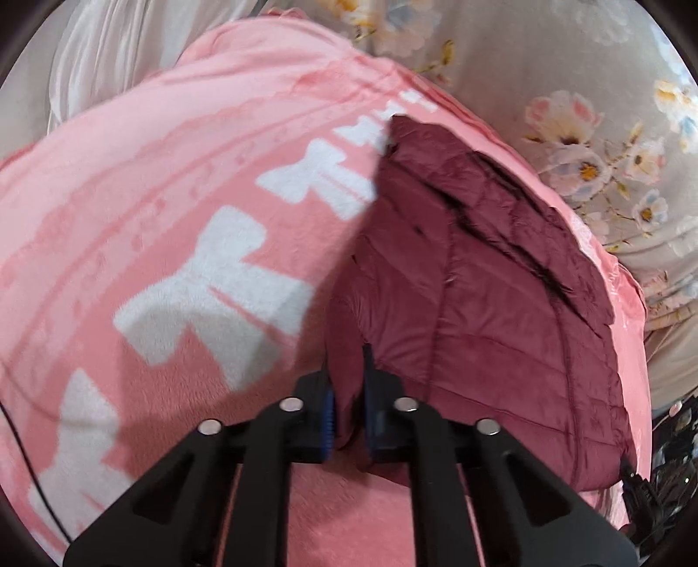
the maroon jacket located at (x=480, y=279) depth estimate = 8.3 inches
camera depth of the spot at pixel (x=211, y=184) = 7.2 inches
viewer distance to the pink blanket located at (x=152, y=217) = 5.8 inches
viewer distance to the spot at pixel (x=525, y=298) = 8.8 inches
